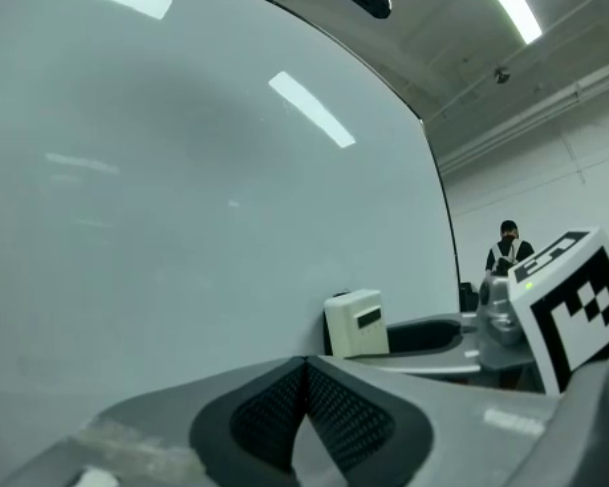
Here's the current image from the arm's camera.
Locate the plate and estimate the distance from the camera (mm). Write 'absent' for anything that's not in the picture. absent
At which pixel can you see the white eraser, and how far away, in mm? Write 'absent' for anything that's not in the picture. (354, 323), 142 mm
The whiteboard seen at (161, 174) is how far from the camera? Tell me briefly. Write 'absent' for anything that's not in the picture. About 123 mm.
